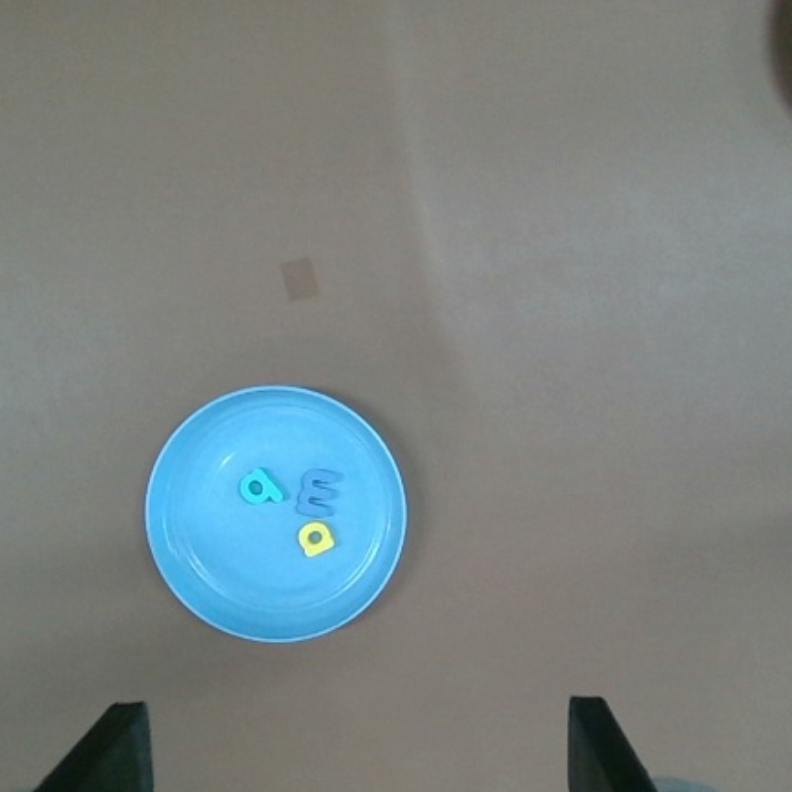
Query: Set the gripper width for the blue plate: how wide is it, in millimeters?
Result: approximately 197 millimetres
